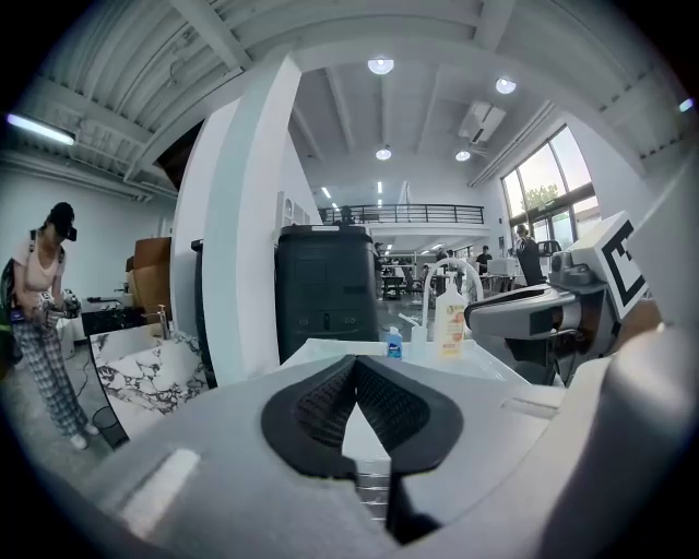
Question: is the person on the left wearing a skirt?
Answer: no, they're wearing plaid pants.

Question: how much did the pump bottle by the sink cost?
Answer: i can't tell the price of the pump bottle from the photo.

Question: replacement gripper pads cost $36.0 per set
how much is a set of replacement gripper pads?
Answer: $36.0 per set

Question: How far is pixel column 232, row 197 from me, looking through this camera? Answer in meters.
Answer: About 0.51 meters.

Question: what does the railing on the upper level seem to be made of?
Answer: dark metal

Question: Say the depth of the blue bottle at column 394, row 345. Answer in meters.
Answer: Looks like 0.56 meters.

